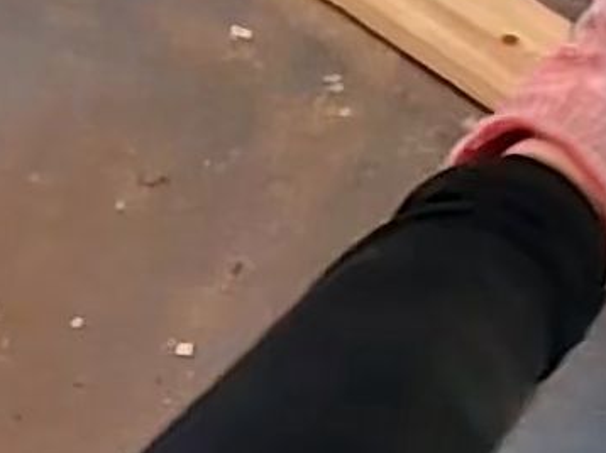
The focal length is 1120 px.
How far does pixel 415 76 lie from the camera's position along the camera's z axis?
50.8cm

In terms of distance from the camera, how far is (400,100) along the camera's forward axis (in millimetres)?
502

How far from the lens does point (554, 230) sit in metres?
0.32

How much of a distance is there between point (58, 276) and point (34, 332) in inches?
0.98

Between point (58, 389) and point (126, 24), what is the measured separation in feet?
0.62

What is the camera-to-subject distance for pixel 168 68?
1.706 ft

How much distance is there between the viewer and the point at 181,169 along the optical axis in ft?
1.59

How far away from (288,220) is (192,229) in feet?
0.13

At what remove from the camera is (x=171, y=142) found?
494 millimetres

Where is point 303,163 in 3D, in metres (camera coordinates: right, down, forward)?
(0.001, -0.027, 0.486)

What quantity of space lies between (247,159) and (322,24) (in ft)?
0.28

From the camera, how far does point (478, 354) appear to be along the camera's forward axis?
27.9 centimetres

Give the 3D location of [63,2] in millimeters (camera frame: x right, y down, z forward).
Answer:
(-111, -106, 545)

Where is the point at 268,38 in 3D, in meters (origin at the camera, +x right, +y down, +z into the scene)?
(-0.016, -0.088, 0.528)

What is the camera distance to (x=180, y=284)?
1.469ft

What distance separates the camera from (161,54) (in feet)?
1.73
